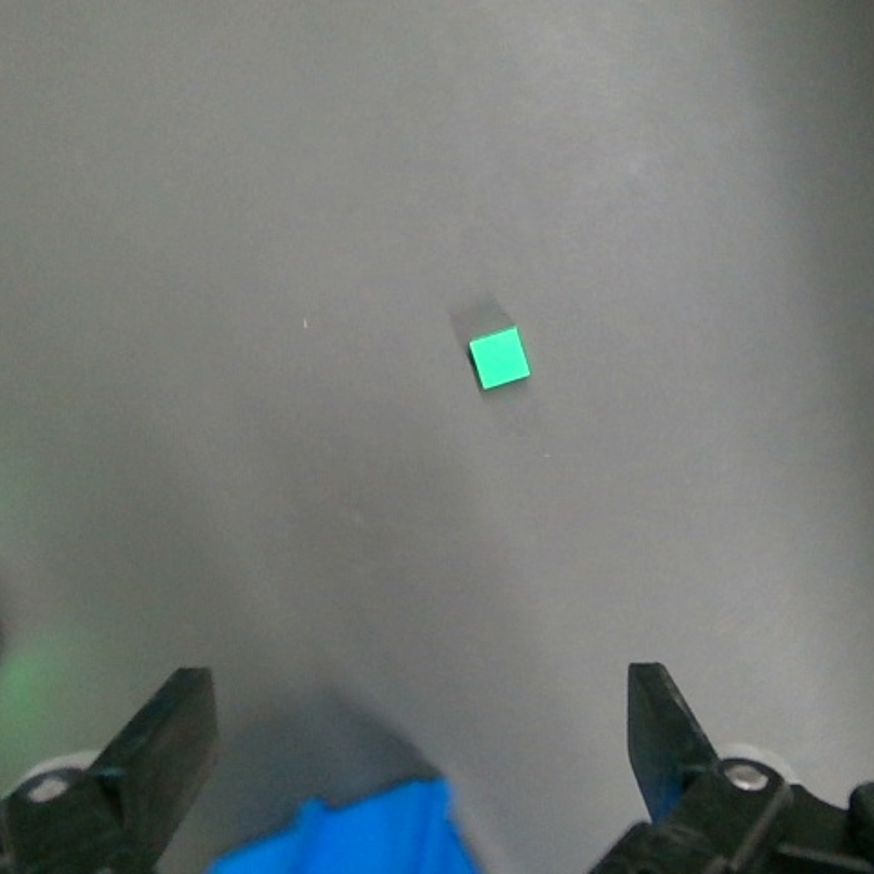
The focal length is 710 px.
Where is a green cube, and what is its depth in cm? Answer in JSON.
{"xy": [496, 354], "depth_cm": 50.9}
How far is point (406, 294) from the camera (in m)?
0.529
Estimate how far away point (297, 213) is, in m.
0.522
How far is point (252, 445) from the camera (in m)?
0.567
